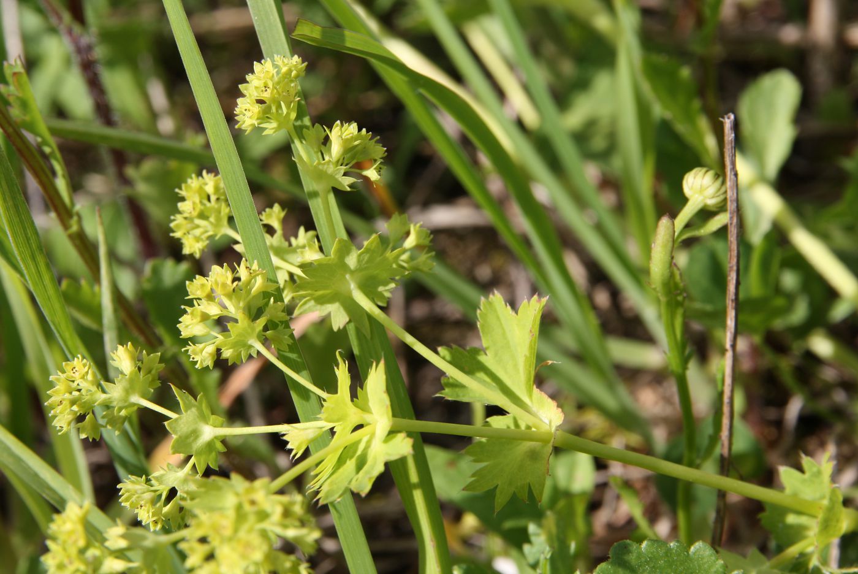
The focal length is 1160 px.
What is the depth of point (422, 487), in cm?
13.8
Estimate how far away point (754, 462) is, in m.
0.185
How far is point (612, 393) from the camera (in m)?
0.206
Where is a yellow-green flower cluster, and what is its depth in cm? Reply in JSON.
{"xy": [236, 309], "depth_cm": 12.7}
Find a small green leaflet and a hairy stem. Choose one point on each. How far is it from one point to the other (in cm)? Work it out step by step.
Small green leaflet: at (508, 395), depth ≈ 13.5 cm
Hairy stem: at (686, 411), depth ≈ 14.8 cm
Offset across the image ≈ 2.4 cm
Depth offset = 14.8 - 13.5 = 1.3 cm
Total distance = √(offset across the image² + depth offset²) = √(2.4² + 1.3²) = 2.7 cm
